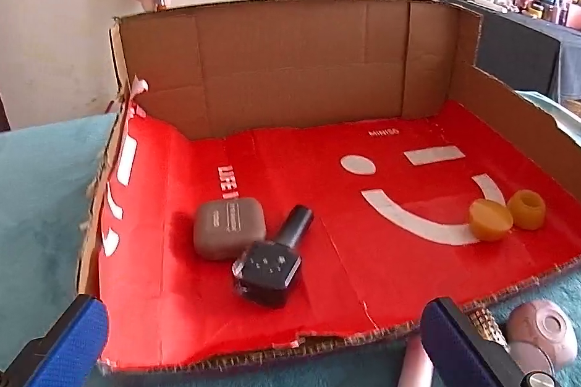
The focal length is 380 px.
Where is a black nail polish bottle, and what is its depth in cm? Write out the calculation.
Position in the image: (272, 263)
Edges: (254, 242), (300, 264)
Apparent span = sqrt((300 - 254)^2 + (264 - 242)^2) = 51 px
Actual span: about 3.1 cm
Depth = focal length * actual span / apparent span = 380 * 3.1 / 51 = 23.1 cm
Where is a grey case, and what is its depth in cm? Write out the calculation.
Position in the image: (227, 225)
Edges: (192, 234), (265, 224)
Apparent span = sqrt((265 - 192)^2 + (234 - 224)^2) = 74 px
Actual span: about 4.8 cm
Depth = focal length * actual span / apparent span = 380 * 4.8 / 74 = 24.6 cm
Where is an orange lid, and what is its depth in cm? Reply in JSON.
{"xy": [490, 221], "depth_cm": 24.4}
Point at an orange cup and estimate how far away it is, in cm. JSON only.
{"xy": [525, 211], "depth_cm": 25.3}
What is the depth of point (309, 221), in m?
0.257
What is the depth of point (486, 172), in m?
0.322
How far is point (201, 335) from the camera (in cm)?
20.0
